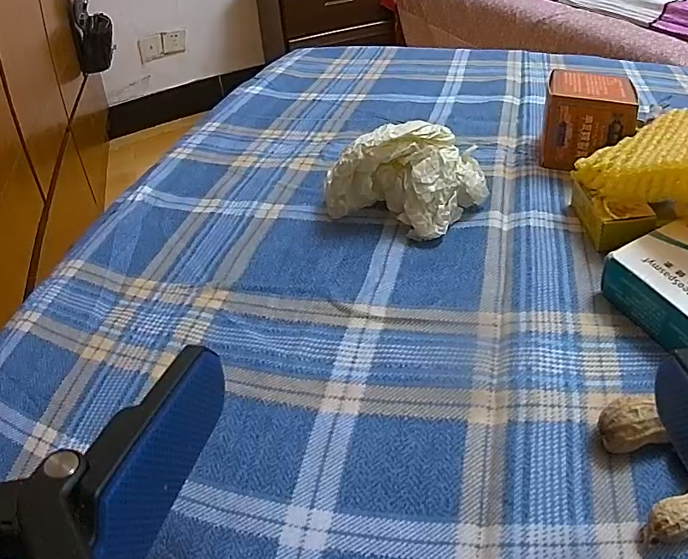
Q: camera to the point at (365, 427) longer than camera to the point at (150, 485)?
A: Yes.
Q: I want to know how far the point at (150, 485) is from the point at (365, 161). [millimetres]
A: About 178 mm.
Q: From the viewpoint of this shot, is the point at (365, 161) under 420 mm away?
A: Yes.
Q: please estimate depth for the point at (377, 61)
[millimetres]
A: Approximately 441 mm.
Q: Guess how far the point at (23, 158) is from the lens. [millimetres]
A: Depth: 680 mm.
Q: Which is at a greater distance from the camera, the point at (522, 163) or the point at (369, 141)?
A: It's the point at (522, 163).
